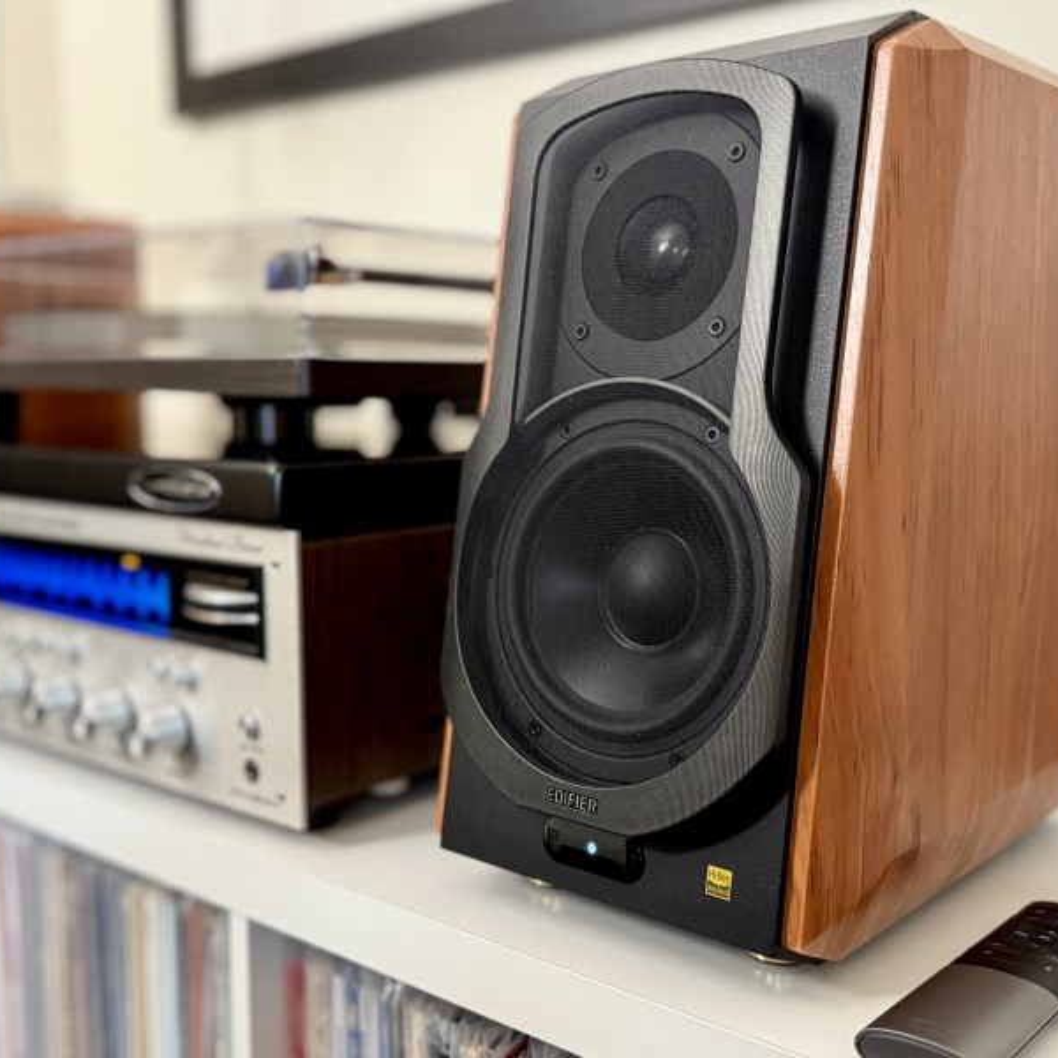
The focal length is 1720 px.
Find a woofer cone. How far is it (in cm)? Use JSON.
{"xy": [612, 591], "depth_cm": 69.0}
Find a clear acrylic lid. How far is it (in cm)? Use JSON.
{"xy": [198, 309], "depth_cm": 109.3}
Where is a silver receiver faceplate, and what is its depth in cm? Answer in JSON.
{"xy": [106, 665], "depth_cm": 93.2}
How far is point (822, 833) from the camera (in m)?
0.646
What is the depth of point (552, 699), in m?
0.705
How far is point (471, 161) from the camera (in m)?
1.241
